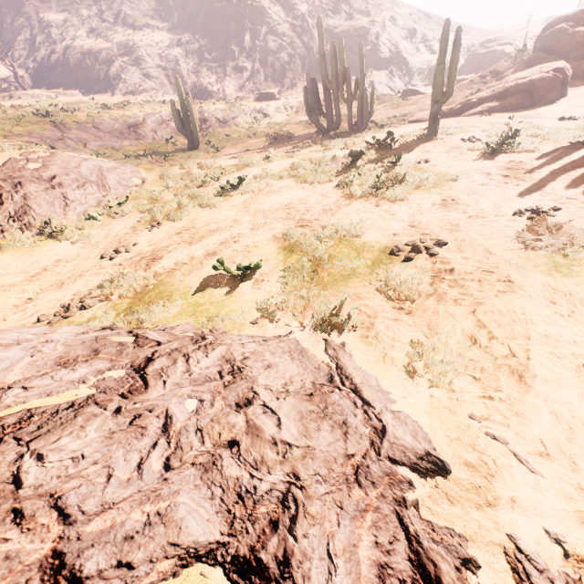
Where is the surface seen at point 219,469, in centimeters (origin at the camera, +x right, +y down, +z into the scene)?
(-28, 69, 114)

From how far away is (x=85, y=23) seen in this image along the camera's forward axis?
5009 cm

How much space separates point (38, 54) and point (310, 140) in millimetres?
58356

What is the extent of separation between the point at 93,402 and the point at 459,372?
2471 millimetres

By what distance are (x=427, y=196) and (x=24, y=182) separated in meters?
11.8

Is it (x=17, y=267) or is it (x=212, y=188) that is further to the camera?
(x=212, y=188)

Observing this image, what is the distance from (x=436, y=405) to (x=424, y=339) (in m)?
0.89

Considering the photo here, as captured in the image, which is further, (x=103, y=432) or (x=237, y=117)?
(x=237, y=117)

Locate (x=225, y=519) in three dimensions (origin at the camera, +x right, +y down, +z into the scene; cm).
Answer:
(-22, 76, 97)

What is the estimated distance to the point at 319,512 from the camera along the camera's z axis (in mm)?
1117

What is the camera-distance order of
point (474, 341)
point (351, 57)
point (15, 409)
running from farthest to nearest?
1. point (351, 57)
2. point (474, 341)
3. point (15, 409)

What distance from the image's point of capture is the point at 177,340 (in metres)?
2.07

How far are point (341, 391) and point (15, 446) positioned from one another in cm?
165

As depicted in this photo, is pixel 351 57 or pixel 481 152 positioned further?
pixel 351 57

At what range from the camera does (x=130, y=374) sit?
1.54 meters

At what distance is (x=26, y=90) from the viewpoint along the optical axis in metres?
41.4

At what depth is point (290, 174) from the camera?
10523mm

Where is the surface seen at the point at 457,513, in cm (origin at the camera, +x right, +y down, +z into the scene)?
(82, 109, 144)

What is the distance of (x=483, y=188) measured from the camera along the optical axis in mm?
6352

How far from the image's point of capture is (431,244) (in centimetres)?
467

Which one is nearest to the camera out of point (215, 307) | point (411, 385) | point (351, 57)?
point (411, 385)

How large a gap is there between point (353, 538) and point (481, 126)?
15425 mm

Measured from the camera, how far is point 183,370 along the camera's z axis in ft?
5.70
